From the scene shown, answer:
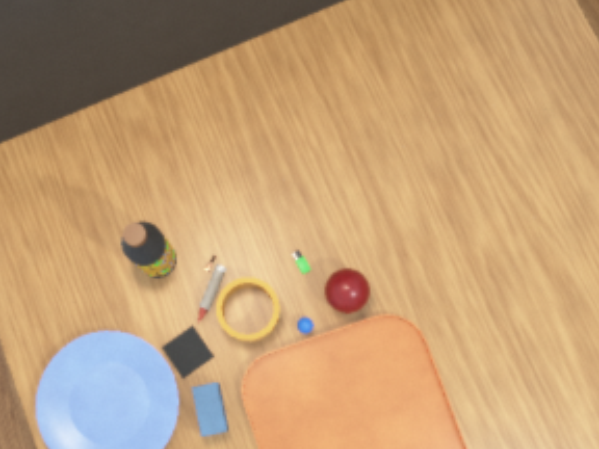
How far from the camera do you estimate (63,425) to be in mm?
1082

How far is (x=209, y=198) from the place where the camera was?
1.174 metres

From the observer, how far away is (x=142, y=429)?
108.7cm

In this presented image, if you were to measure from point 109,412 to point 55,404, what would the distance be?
3.26 inches

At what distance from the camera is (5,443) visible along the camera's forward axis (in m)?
1.670

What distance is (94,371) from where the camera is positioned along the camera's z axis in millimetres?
1106

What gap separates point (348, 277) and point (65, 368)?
0.447 m

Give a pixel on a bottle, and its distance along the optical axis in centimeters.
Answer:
[148, 250], 99.9 centimeters

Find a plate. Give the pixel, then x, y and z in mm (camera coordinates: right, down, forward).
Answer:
(107, 404), at (-290, 272, 1095)

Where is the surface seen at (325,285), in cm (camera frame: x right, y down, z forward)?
(3.7, 9.2, 110.7)

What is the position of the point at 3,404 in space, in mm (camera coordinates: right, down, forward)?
(-699, 426, 1691)

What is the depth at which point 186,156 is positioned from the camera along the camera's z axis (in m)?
1.189

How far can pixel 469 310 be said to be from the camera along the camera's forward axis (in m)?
1.142

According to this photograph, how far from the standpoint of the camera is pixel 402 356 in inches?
44.16

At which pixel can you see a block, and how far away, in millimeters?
(211,408), 1061 millimeters
